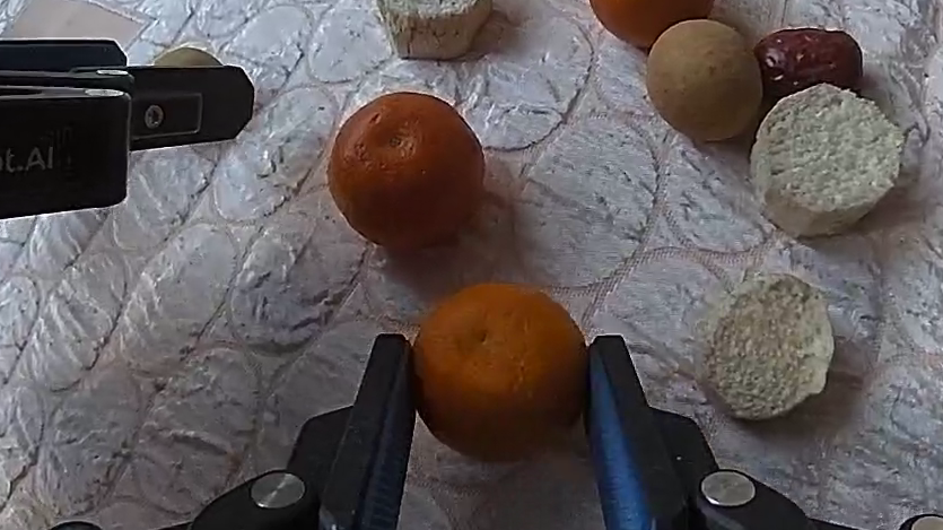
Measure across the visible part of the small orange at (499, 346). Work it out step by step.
Real size ≈ 3.1 cm
Endpoints: (499, 283), (499, 461)
Size in the image = 461 − 283 = 178 px
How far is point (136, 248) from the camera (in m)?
0.178
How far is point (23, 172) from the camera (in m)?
0.092
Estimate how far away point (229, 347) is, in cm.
15.7
